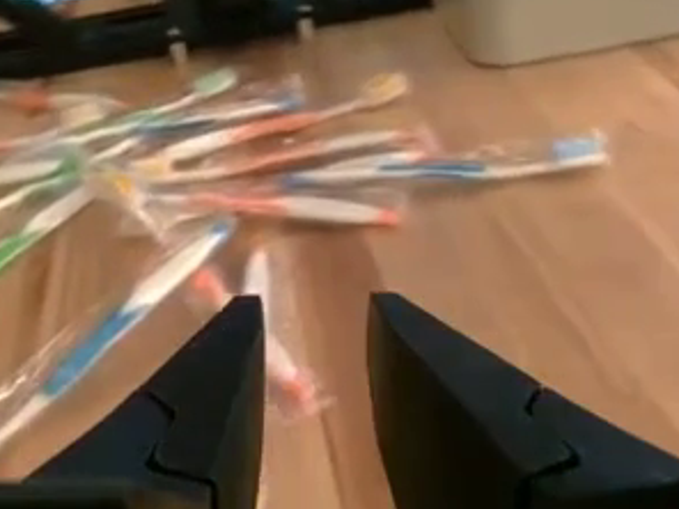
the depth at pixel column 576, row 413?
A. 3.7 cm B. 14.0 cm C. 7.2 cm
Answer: C
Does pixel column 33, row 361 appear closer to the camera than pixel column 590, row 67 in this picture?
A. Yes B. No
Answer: A
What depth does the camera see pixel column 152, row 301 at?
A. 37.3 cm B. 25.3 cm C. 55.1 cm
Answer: A
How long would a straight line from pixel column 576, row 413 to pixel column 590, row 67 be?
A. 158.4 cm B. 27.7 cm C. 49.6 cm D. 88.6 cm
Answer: C
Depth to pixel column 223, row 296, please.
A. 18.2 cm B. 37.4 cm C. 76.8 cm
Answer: B
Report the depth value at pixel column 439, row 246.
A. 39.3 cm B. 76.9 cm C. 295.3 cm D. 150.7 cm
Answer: A
